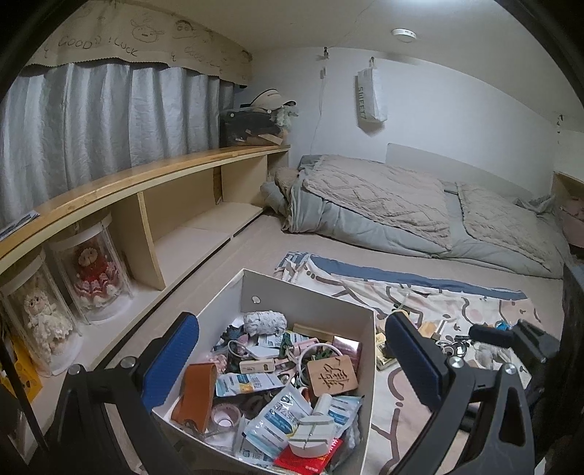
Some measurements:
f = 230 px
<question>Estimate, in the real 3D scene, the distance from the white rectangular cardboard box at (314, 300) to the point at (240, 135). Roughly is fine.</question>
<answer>Around 985 millimetres.</answer>
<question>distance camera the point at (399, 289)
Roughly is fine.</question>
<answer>Around 566 millimetres.</answer>
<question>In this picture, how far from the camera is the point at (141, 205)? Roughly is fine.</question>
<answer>Around 377 millimetres.</answer>
